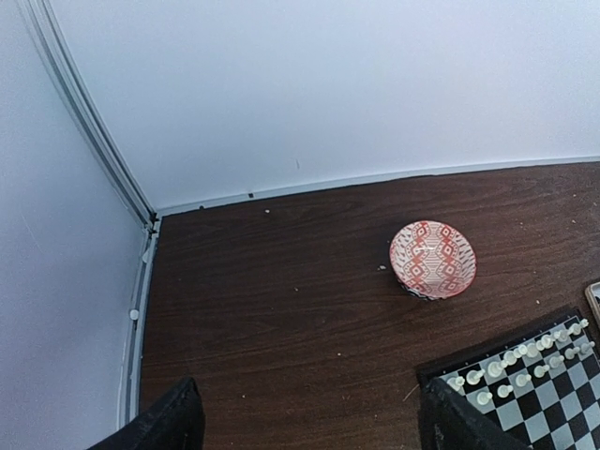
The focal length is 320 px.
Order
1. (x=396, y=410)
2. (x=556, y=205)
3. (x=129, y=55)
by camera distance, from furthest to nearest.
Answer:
1. (x=556, y=205)
2. (x=129, y=55)
3. (x=396, y=410)

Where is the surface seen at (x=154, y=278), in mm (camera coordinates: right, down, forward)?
(-251, 72, 469)

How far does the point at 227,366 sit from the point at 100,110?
0.43 meters

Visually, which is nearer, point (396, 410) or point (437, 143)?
point (396, 410)

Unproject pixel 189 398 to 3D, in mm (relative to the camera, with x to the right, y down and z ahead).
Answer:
(-37, 51, 84)

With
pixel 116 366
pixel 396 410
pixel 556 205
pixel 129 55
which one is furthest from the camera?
pixel 556 205

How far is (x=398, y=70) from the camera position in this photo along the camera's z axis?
42.4 centimetres

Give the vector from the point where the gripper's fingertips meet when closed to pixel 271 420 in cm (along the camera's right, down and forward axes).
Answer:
(-4.5, 16.8, 23.6)

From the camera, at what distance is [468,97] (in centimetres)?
46.3

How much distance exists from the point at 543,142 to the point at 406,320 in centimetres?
52.7

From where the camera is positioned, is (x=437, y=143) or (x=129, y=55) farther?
(x=437, y=143)

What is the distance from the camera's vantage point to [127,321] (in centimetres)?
46.3

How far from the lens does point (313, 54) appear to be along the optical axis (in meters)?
0.40

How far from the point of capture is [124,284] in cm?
47.4

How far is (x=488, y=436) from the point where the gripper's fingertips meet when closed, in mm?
56

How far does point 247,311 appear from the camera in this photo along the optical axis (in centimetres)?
42.3

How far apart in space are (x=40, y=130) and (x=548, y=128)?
0.90 meters

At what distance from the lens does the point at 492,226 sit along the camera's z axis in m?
0.47

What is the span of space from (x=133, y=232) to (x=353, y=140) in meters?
0.44

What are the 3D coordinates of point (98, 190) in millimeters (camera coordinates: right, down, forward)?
(-340, -71, 433)

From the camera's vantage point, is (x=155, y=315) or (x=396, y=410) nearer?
(x=396, y=410)

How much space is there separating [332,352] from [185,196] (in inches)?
15.52

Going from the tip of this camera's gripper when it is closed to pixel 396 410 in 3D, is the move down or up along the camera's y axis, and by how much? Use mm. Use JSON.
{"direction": "down", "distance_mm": 154}

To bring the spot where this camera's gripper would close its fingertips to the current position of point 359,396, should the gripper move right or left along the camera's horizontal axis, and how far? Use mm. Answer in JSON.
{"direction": "right", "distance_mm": 60}

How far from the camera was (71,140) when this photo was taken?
362 millimetres

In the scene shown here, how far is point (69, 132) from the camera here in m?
0.36

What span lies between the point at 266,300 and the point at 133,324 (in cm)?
24.1
